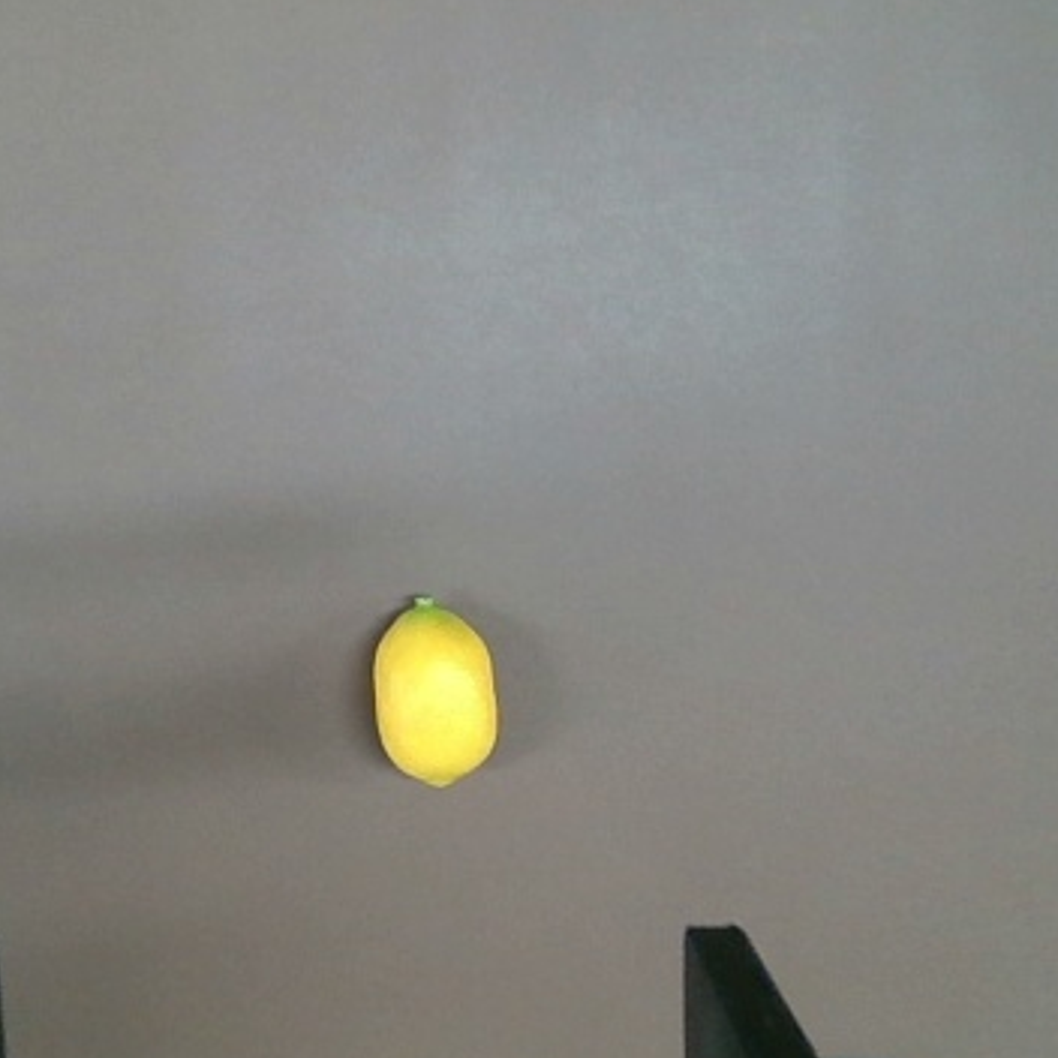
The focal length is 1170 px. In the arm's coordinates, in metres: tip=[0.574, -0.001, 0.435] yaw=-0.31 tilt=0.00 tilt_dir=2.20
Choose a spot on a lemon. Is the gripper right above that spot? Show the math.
Lemon: at (431, 659)
Where the gripper would land: (394, 540)
Error right in the picture ≈ 0.017 m
Error up in the picture ≈ -0.050 m
Picture right, in the arm's axes = (cos(yaw), sin(yaw)) = (cos(-0.31), sin(-0.31)) = (0.952, -0.305)
Picture up, in the arm's axes = (-sin(yaw), cos(yaw)) = (0.305, 0.952)
Move = error right × picture right + error up × picture up = 0.017 × (0.952, -0.305) + (-0.050) × (0.305, 0.952) = (0.001, -0.053) m
New position = tip + move = (0.574, -0.001) + (0.001, -0.053) = (0.575, -0.054) m
Distance to move = √(0.001² + (-0.053)²) = 0.053 m
Lined up (within 0.02 m)? 0.053 ≥ 0.02, so no
